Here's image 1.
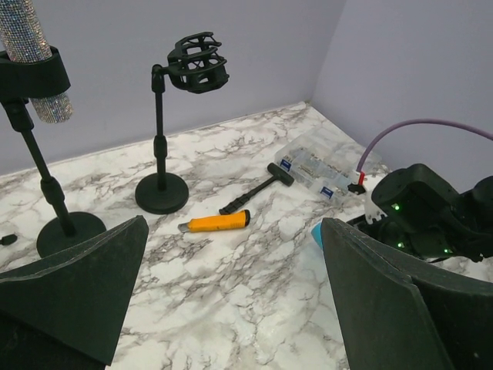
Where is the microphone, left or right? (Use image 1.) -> left
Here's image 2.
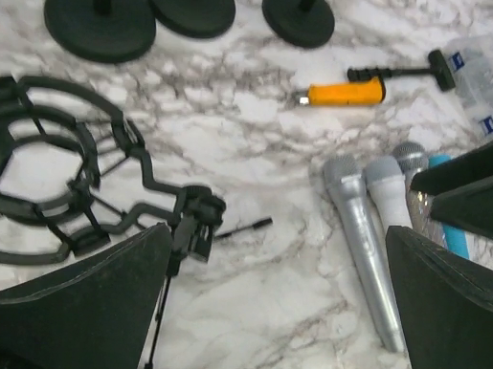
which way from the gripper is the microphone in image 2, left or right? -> right
